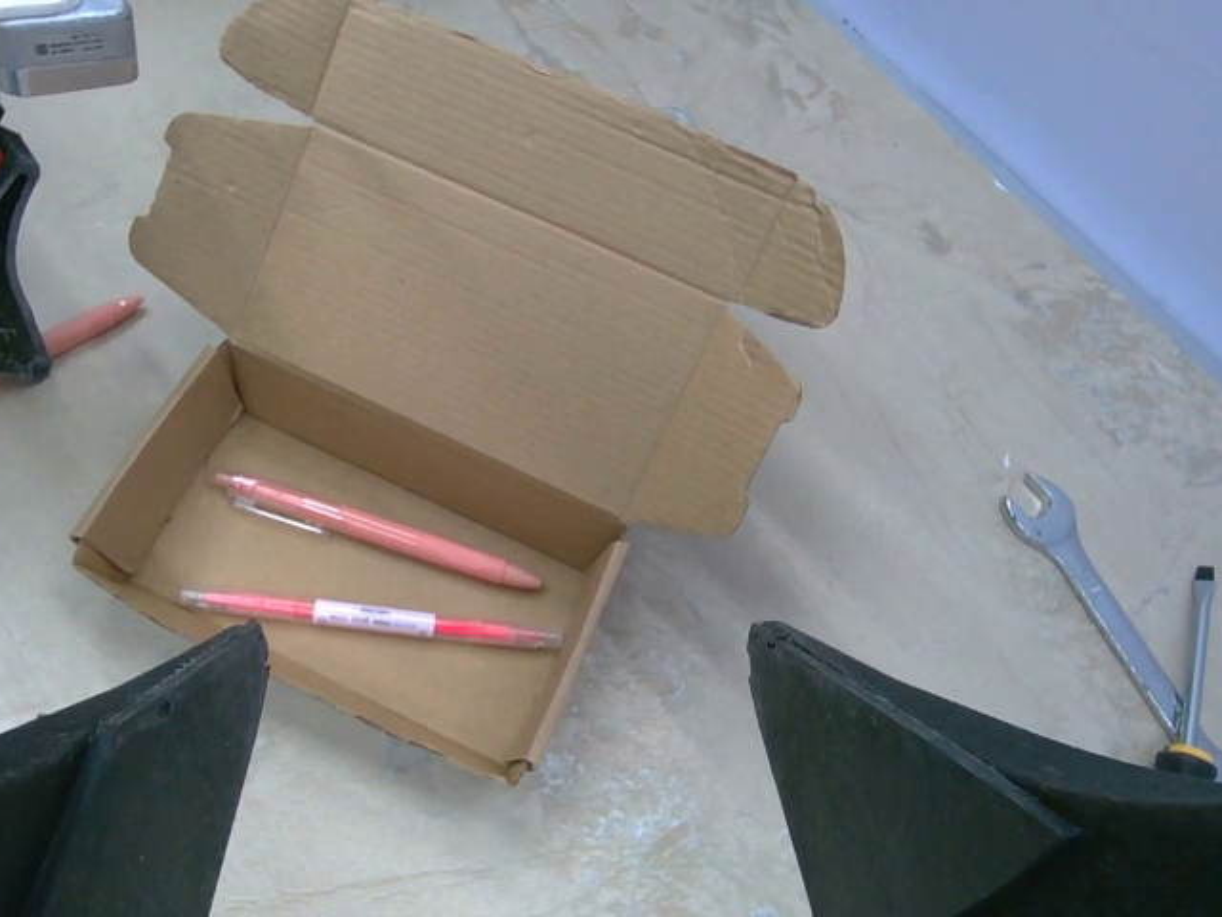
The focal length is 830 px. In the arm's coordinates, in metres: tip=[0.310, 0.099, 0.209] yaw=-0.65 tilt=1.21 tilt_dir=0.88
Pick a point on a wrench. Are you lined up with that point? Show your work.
Wrench: pixel (1047, 530)
Going straight down, the gripper lands at: (447, 792)
Gap right in the picture ~ 0.281 m
Gap up in the picture ~ 0.117 m
Picture right, in the arm's axes = (cos(yaw), sin(yaw)) = (cos(-0.65), sin(-0.65)) = (0.796, -0.605)
Picture up, in the arm's axes = (-sin(yaw), cos(yaw)) = (0.605, 0.796)
Move = gap right * picture right + gap up * picture up = 0.281 * (0.796, -0.605) + 0.117 * (0.605, 0.796) = (0.294, -0.077) m
Target = tip + move = (0.310, 0.099) + (0.294, -0.077) = (0.604, 0.022) m
Distance to move = sqrt(0.294**2 + (-0.077)**2) = 0.304 m
Lined up (within 0.02 m)? 0.304 >= 0.02, so no
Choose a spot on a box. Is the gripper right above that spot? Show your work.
Box: pixel (461, 256)
Going straight down, the gripper lands at: (447, 792)
Gap right in the picture ~ -0.007 m
Gap up in the picture ~ 0.176 m
Picture right, in the arm's axes = (cos(yaw), sin(yaw)) = (cos(-0.65), sin(-0.65)) = (0.796, -0.605)
Picture up, in the arm's axes = (-sin(yaw), cos(yaw)) = (0.605, 0.796)
Move = gap right * picture right + gap up * picture up = -0.007 * (0.796, -0.605) + 0.176 * (0.605, 0.796) = (0.101, 0.144) m
Target = tip + move = (0.310, 0.099) + (0.101, 0.144) = (0.411, 0.243) m
Distance to move = sqrt(0.101**2 + 0.144**2) = 0.176 m
Lined up (within 0.02 m)? 0.176 >= 0.02, so no
